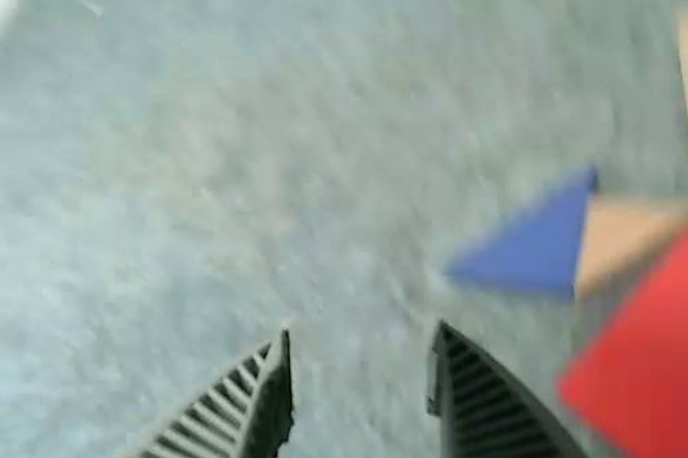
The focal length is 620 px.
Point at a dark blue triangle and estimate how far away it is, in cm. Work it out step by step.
Position in the image: (530, 255)
Edges: (518, 217), (572, 293)
Size in the image = sqrt((572 - 518)^2 + (293 - 217)^2) = 93 px
Real size ≈ 3.3 cm
Depth = focal length * real size / size in the image = 620 * 3.3 / 93 = 22.0 cm
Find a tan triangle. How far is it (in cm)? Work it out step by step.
Position in the image: (624, 228)
Edges: (598, 196), (638, 258)
Size in the image = sqrt((638 - 598)^2 + (258 - 196)^2) = 74 px
Real size ≈ 2.5 cm
Depth = focal length * real size / size in the image = 620 * 2.5 / 74 = 20.9 cm
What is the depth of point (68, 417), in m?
0.258
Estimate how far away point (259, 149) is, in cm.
27.7
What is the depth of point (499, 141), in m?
0.243
